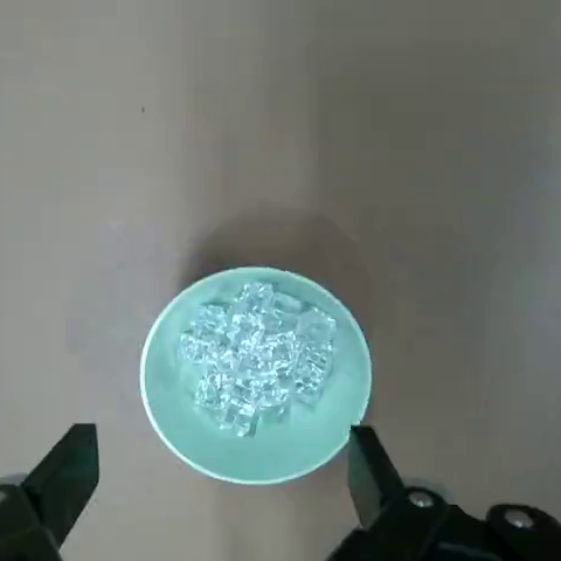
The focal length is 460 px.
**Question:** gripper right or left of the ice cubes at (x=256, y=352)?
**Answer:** Left

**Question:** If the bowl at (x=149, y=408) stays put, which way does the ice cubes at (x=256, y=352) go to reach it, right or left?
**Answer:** Left

